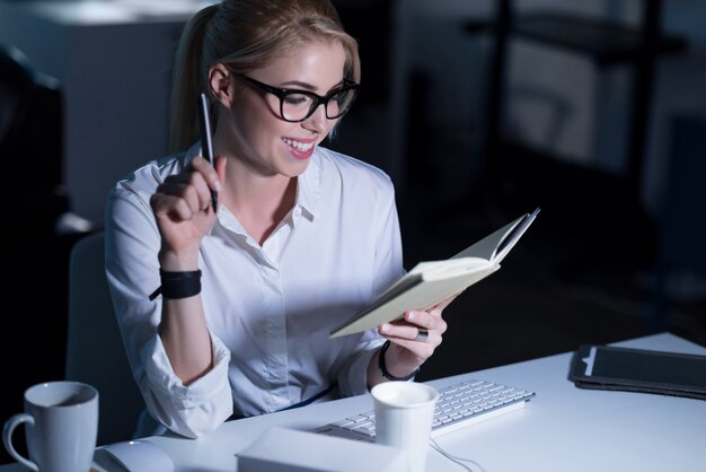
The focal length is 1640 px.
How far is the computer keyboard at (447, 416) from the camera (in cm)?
215.2
